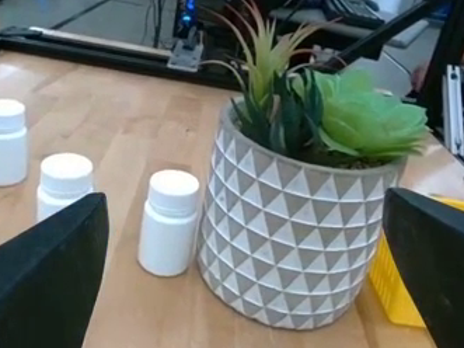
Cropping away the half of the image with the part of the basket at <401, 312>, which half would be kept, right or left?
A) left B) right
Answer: A) left
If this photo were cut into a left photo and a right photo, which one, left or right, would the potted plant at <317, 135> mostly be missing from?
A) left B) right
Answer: A) left
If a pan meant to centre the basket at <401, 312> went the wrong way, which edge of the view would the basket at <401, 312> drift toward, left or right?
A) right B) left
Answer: A) right
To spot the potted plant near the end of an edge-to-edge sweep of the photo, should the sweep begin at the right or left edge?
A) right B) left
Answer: B) left
